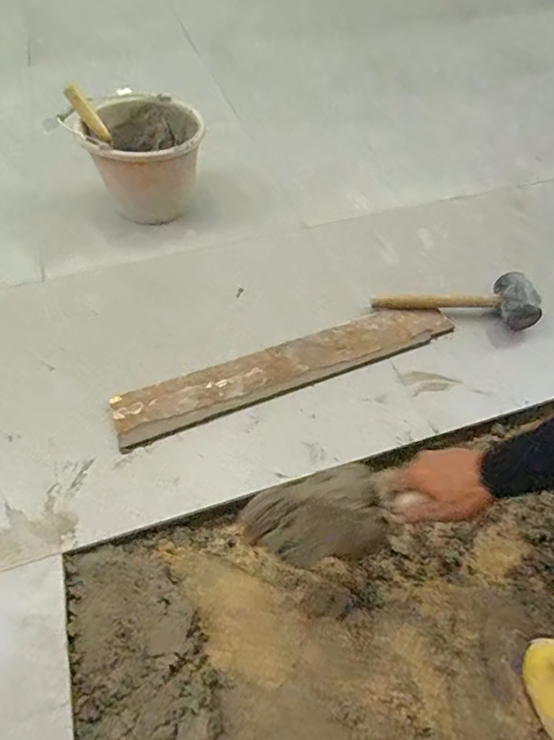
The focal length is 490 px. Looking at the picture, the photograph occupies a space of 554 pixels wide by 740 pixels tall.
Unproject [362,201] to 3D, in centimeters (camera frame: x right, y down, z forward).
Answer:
(24.0, -47.1, 137.1)

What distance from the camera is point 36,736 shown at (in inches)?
22.31

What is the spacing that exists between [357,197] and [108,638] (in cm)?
119.8

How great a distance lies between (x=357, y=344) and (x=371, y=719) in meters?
0.57

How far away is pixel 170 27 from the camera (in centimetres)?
182.4

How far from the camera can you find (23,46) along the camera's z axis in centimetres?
178.8

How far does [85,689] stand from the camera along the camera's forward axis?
591 millimetres

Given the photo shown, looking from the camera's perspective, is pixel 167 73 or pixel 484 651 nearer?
pixel 484 651

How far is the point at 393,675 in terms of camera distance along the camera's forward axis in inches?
24.52

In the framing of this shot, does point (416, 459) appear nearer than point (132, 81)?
Yes

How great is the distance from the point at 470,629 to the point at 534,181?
46.09 inches

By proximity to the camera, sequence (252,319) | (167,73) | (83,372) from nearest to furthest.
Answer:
1. (83,372)
2. (252,319)
3. (167,73)

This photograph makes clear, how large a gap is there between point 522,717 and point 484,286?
0.81 m

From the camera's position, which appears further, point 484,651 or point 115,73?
point 115,73

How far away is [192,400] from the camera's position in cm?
83.3

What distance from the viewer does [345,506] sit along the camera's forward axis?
0.59 metres

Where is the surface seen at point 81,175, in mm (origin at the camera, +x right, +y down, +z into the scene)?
(-500, -497, 1254)

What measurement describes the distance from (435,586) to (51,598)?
52.4cm

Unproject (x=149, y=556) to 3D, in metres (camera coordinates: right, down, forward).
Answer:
(-0.182, 0.265, 0.697)

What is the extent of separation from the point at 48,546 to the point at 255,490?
0.30 meters

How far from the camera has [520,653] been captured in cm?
63.8

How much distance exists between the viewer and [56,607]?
642 millimetres

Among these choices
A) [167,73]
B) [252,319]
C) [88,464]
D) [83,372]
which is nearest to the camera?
[88,464]
